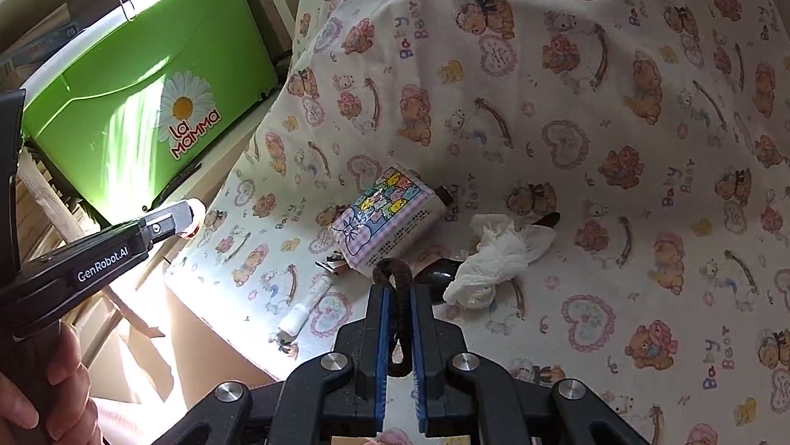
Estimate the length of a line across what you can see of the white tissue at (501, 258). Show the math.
Actual span: about 5.5 cm
Endpoints: (483, 308), (514, 224)
Span in pixels = sqrt((514 - 483)^2 + (308 - 224)^2) = 90 px
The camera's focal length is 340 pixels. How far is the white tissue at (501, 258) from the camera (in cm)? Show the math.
Depth = focal length * actual span / span in pixels = 340 * 5.5 / 90 = 20.8 cm
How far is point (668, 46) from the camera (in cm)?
16.6
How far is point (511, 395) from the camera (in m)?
0.062
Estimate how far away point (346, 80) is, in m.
0.257
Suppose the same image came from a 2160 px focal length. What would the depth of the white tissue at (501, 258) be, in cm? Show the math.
Depth = focal length * actual span / span in pixels = 2160 * 5.5 / 90 = 132.0 cm
